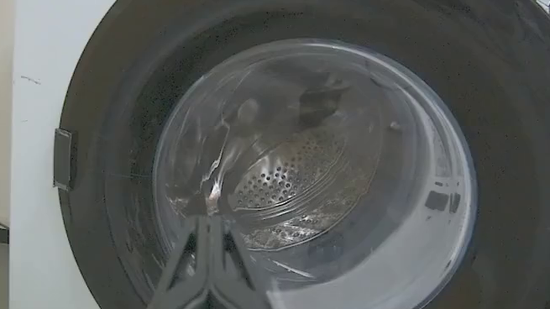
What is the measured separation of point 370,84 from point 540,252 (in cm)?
22.1

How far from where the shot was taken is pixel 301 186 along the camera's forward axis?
0.513 m

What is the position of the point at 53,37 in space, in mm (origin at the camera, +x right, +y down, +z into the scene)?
(-211, -113, 380)

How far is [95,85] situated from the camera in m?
0.368

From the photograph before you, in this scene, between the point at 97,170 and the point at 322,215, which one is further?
the point at 322,215

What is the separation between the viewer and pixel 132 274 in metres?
0.422

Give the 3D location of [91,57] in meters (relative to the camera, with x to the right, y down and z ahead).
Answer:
(-0.164, -0.087, 0.361)

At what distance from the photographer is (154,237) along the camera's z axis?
1.446 ft

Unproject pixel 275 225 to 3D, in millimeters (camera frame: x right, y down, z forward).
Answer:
(-1, 91, 524)

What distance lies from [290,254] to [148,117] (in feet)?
0.857

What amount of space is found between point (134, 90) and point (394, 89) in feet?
0.883

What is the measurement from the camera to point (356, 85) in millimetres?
459

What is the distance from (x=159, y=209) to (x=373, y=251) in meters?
0.270

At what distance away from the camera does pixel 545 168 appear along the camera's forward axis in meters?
0.347

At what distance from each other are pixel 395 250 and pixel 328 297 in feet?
0.325

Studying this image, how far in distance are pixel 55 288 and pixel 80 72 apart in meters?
0.271

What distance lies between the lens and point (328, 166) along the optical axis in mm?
508

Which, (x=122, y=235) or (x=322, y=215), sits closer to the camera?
(x=122, y=235)

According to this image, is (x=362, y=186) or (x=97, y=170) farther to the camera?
(x=362, y=186)

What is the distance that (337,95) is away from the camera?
46.6 cm

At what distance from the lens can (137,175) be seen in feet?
1.377
